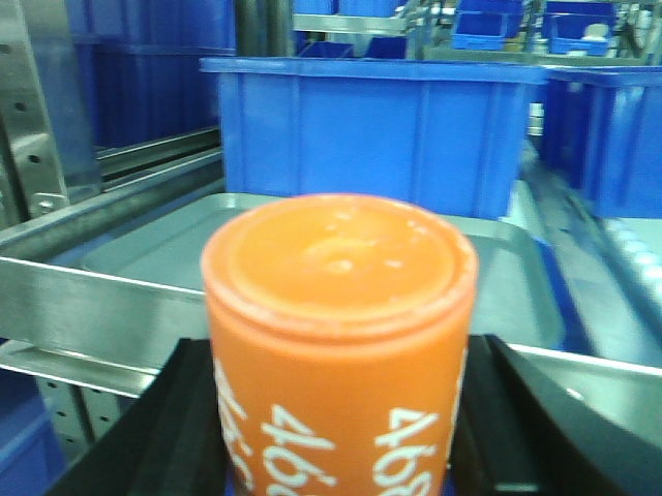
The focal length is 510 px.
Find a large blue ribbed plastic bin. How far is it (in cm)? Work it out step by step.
Pixel: (428, 134)
Endpoints: (222, 132), (522, 141)
Apparent size = √((522 − 222)² + (141 − 132)²) = 300 px
True size ≈ 32.5 cm
Depth = focal length × true size / apparent size = 510 × 32.5 / 300 = 55.2 cm
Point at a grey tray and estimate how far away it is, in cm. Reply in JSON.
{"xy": [515, 305], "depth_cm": 39.6}
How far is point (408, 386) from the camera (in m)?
0.074
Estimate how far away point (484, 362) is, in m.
0.101
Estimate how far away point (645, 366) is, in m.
0.285
